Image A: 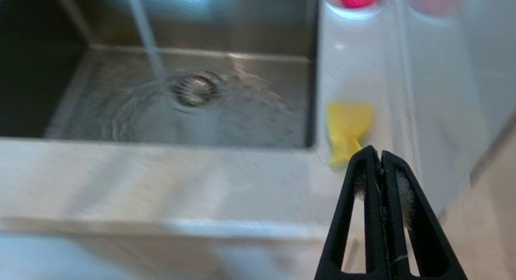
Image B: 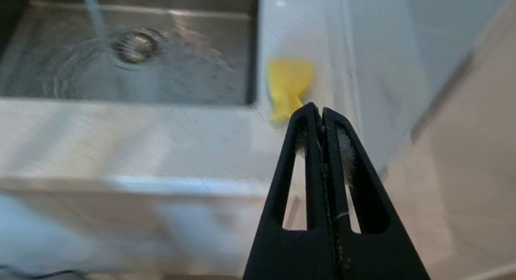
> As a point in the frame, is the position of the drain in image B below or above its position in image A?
above
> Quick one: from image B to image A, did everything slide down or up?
down
